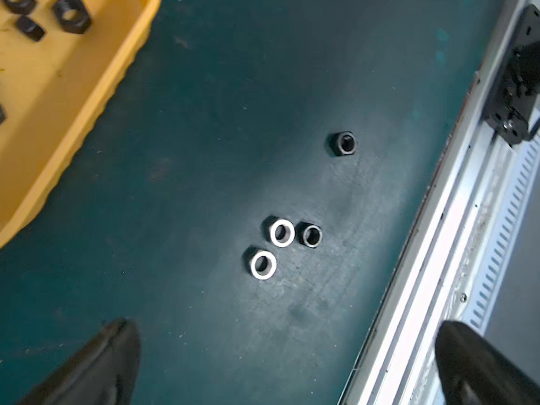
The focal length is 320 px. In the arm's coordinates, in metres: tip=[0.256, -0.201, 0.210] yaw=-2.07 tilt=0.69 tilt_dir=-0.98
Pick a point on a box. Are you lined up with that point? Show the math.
Box: at (2, 179)
Spot straight below the gripper: (208, 250)
Offset right in the image ≈ -0.150 m
Offset up in the image ≈ 0.055 m
Image right, in the arm's axes = (cos(yaw), sin(yaw)) = (cos(-2.07), sin(-2.07)) = (-0.479, -0.878)
Image up, in the arm's axes = (-sin(yaw), cos(yaw)) = (0.878, -0.479)
Move = offset right × image right + offset up × image up = -0.150 × (-0.479, -0.878) + 0.055 × (0.878, -0.479) = (0.120, 0.105) m
New position = tip + move = (0.256, -0.201) + (0.120, 0.105) = (0.376, -0.096) m
Distance to move = √(0.120² + 0.105²) = 0.159 m
Lined up (within 0.02 m)? 0.159 ≥ 0.02, so no
